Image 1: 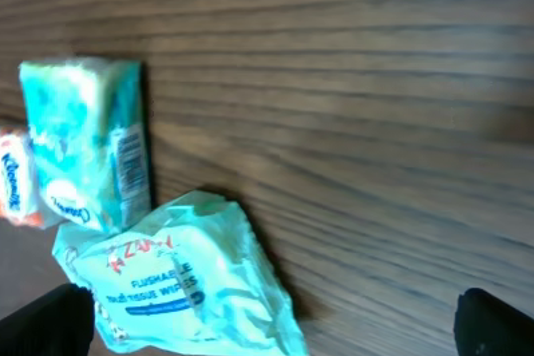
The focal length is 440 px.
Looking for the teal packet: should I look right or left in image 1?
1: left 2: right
1
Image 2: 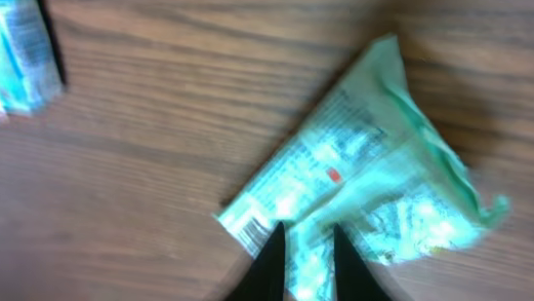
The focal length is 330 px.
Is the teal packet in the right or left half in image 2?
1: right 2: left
1
